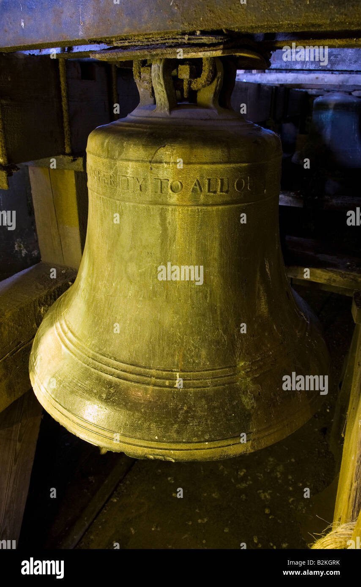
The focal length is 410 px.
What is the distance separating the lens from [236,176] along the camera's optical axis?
0.93 metres

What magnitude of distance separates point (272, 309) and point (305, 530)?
2.21 meters

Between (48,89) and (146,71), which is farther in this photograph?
(48,89)

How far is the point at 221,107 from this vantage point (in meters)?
1.01

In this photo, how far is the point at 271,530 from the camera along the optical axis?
2.67 m

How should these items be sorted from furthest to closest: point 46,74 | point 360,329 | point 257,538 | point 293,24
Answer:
point 257,538, point 360,329, point 46,74, point 293,24

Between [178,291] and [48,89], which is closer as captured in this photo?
[178,291]

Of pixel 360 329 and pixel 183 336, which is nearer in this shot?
pixel 183 336

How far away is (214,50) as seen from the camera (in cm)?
82

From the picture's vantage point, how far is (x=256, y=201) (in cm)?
100

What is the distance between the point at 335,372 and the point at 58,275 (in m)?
2.99

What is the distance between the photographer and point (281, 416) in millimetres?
991

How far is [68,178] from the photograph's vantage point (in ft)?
6.31

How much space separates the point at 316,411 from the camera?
1.09 meters

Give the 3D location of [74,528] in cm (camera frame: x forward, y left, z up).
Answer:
(269, 70, -154)

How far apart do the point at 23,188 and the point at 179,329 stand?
3.52 metres

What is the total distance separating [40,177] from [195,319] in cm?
138

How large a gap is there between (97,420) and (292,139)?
4.05 metres

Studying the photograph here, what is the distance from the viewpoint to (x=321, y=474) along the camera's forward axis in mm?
2980

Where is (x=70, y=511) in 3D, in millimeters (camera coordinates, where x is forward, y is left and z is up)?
(2801, 751, -1490)

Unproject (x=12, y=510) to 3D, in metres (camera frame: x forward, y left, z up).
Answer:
(2.32, 0.95, -1.23)

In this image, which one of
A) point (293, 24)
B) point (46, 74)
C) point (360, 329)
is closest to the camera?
point (293, 24)

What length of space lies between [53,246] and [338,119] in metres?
2.26
